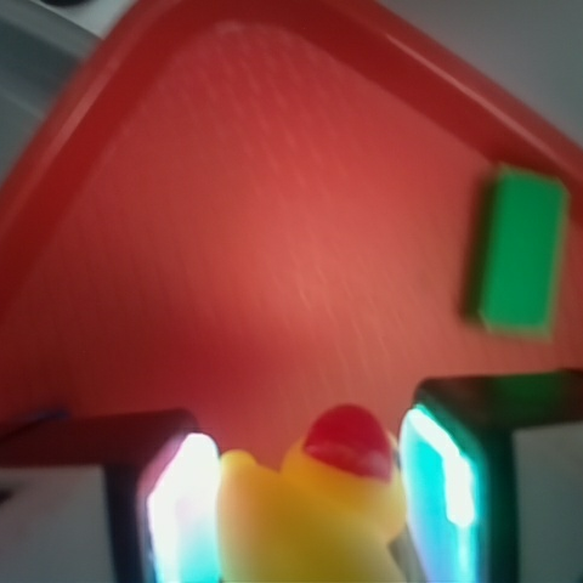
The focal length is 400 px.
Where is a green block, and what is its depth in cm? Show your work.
Location: (519, 264)
Edge pixels: (509, 332), (531, 173)
Size in pixels = sqrt((531 - 509)^2 + (332 - 173)^2) = 161 px
Physical size ≈ 6.0 cm
Depth = focal length * physical size / size in pixels = 400 * 6.0 / 161 = 14.9 cm
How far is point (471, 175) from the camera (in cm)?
15.5
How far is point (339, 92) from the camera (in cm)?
14.8
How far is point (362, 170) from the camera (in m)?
0.15
